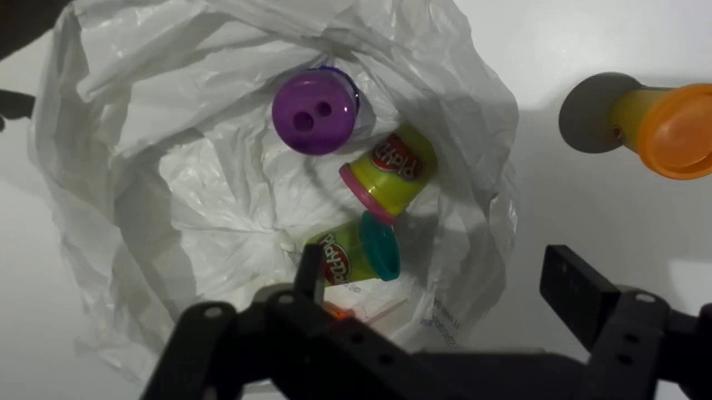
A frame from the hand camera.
**Question:** Checking: how far is the purple can located at (315, 114) from my camera right now?
**Answer:** Close to 218 millimeters.

**Question:** The point at (459, 225) is how far from the camera?
**Answer:** 243 millimeters or so.

**Question:** How far is the pink lid located at (367, 196) from where the picture was taken?
**Answer:** The camera is 244 millimeters from the pink lid located at (367, 196).

**Question:** Which has more distance from the camera: the teal lid located at (382, 248) or the point at (371, 41)?
**Answer:** Looks like the teal lid located at (382, 248).

**Question:** What depth would a depth sensor at the camera report for the point at (120, 114)?
**Answer:** About 247 millimeters.

**Question:** Who's closer to the camera, the point at (349, 310) or the point at (517, 155)?
**Answer:** The point at (517, 155), by the look of it.

**Question:** Compute the depth of the point at (574, 187) in camera coordinates.
**Answer:** Close to 285 millimeters.

**Question:** How far off is the purple can located at (315, 114) from the teal lid located at (382, 248)?
**Answer:** Close to 95 millimeters.

